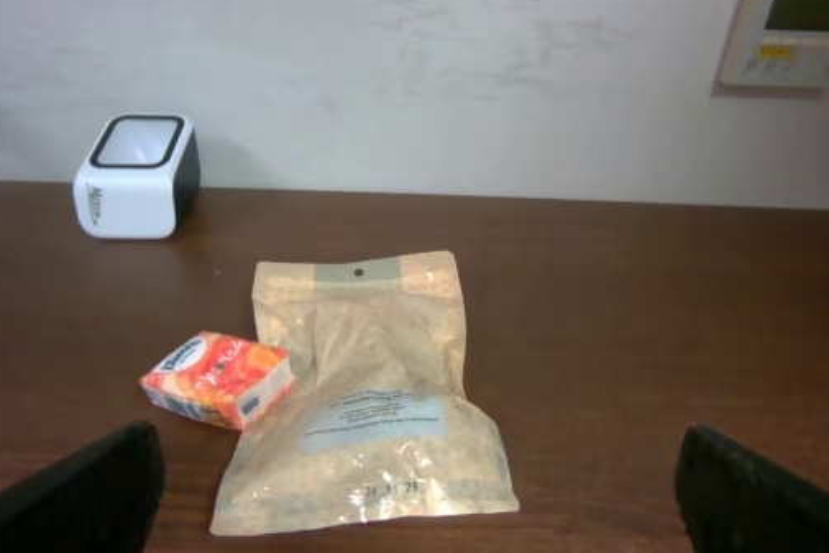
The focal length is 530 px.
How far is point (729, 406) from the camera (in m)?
0.342
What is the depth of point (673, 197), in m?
0.649
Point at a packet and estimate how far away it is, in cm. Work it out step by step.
Location: (222, 378)
Edges: (159, 364), (282, 395)
Span in pixels = sqrt((282 - 159)^2 + (395 - 364)^2) = 127 px
Physical span: about 7.6 cm
Depth = focal length * physical span / span in pixels = 530 * 7.6 / 127 = 31.7 cm
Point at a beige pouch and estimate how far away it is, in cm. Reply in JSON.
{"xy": [373, 448], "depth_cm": 26.4}
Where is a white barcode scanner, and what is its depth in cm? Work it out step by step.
Location: (135, 189)
Edges: (76, 177), (199, 177)
Span in pixels = 199 - 76 = 123 px
Physical span: about 11.7 cm
Depth = focal length * physical span / span in pixels = 530 * 11.7 / 123 = 50.4 cm
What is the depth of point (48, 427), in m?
0.308
